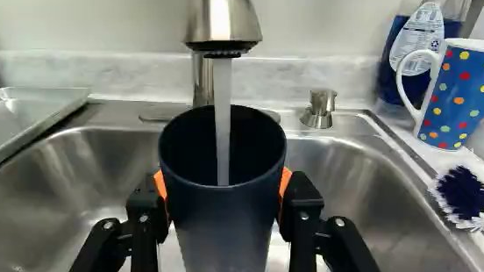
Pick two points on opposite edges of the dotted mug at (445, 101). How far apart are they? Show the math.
Actual size ~ 15.4 cm
Opposite edges: (445, 39), (445, 149)
Size in the image = 149 - 39 = 110 px
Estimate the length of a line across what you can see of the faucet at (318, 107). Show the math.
Actual size ~ 6.5 cm
Opposite edges: (315, 127), (321, 89)
Size in the image = sqrt((321 - 315)**2 + (127 - 89)**2) = 38 px
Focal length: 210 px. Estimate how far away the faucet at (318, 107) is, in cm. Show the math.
Depth = focal length * actual size / size in the image = 210 * 6.5 / 38 = 35.9 cm
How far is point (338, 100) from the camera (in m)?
0.428
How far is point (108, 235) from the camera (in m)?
0.113
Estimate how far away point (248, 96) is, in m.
0.448
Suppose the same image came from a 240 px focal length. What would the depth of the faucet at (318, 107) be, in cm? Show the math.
Depth = focal length * actual size / size in the image = 240 * 6.5 / 38 = 41.1 cm
